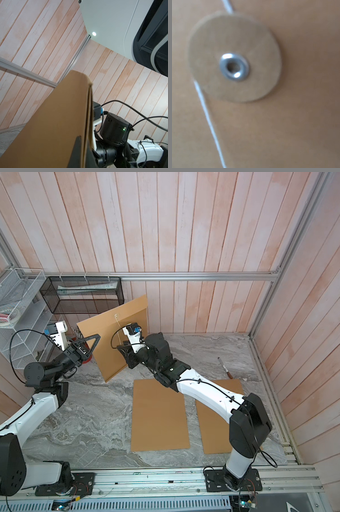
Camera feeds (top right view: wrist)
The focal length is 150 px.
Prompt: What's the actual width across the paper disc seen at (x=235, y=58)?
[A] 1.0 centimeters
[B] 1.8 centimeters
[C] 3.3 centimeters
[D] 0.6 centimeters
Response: C

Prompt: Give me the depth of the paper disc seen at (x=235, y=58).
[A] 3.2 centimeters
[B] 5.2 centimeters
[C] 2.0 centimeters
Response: B

